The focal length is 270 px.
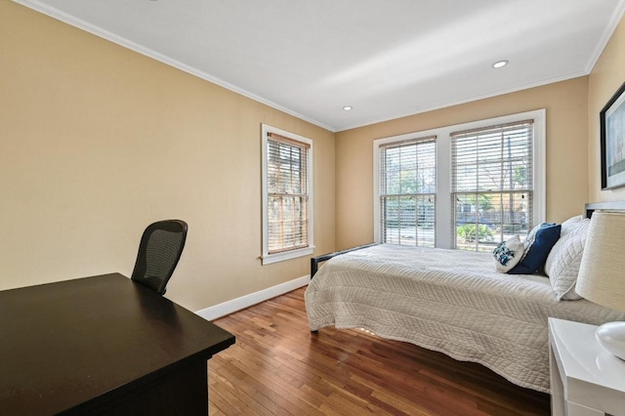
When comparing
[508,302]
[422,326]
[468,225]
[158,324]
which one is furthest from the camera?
[468,225]

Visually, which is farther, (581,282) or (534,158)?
(534,158)

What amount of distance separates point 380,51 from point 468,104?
1.72 meters

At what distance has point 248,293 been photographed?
3.23 m

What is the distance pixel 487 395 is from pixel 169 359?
1961 millimetres

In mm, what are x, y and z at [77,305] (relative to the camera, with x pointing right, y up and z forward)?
(-955, -395, 1083)

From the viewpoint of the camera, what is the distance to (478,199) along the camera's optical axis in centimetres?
336

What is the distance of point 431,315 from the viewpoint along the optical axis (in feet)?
6.34

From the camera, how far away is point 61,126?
6.30ft

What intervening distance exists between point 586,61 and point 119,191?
4387 mm

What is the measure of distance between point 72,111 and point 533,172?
440 centimetres

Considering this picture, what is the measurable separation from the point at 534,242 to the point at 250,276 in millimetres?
2801

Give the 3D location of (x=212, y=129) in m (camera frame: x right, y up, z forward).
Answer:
(-1.08, 0.85, 2.87)

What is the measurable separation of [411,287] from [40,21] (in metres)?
3.25

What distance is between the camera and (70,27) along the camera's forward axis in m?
1.96

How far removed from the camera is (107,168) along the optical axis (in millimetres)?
2141

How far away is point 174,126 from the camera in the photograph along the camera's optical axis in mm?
2555

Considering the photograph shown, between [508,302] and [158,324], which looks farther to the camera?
[508,302]

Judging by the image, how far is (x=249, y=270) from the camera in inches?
128

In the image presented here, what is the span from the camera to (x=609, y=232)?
85cm

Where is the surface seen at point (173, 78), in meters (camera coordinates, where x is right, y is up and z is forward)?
(-1.33, 1.24, 2.55)

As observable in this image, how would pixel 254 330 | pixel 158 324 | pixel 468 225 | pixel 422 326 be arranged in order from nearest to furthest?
pixel 158 324
pixel 422 326
pixel 254 330
pixel 468 225

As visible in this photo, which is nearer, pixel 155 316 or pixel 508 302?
pixel 155 316
